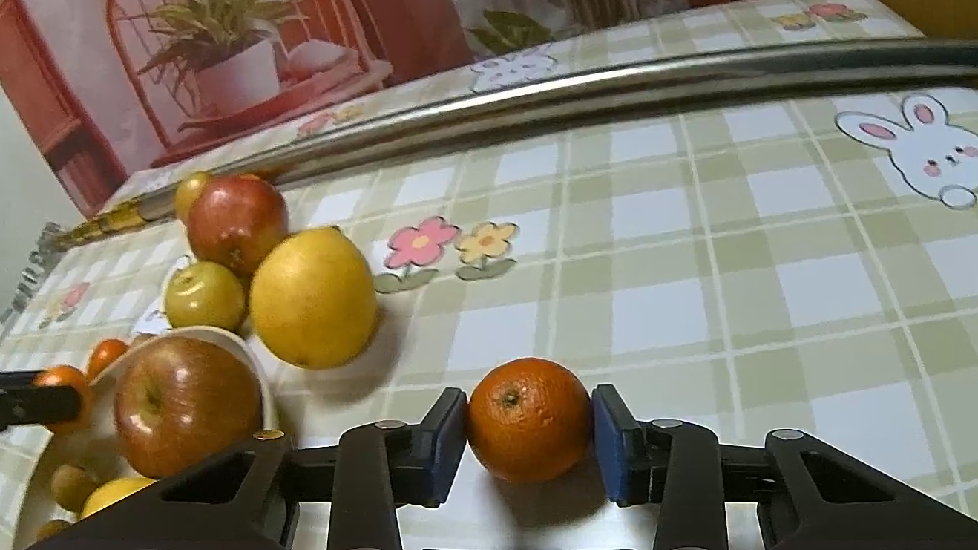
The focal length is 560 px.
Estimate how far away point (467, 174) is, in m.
0.33
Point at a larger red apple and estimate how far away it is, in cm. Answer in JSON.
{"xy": [185, 401], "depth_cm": 16.6}
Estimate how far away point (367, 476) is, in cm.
8.1
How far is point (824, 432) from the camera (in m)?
0.15
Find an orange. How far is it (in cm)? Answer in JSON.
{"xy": [531, 408], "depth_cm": 13.4}
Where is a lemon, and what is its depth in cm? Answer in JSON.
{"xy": [313, 298], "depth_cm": 20.8}
